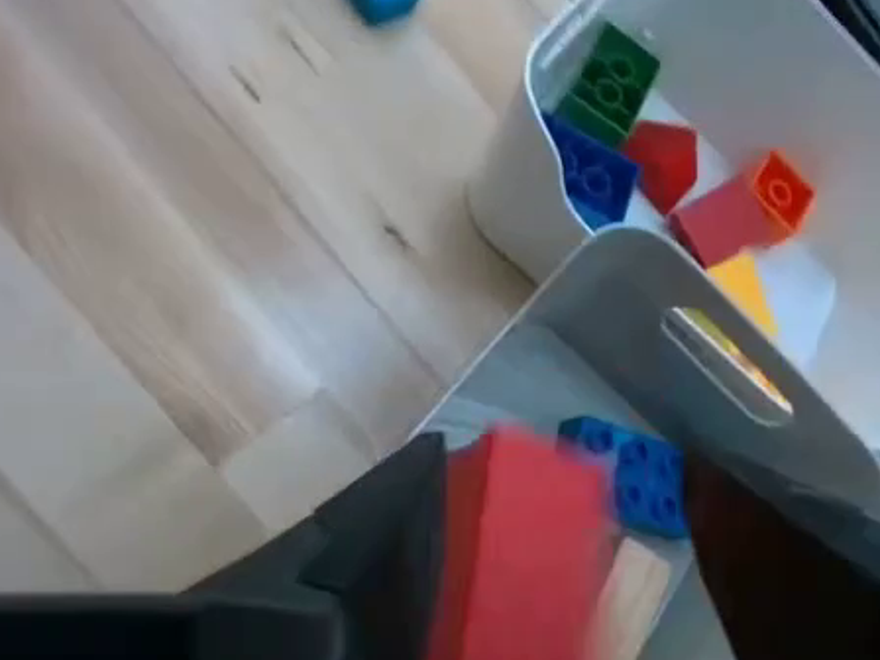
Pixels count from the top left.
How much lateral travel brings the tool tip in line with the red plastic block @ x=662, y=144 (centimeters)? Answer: 5.5 cm right.
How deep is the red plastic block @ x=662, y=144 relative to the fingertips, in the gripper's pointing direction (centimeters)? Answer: Approx. 19.4 cm.
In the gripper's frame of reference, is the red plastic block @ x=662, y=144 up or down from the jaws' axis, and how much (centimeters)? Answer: 4.2 cm up.
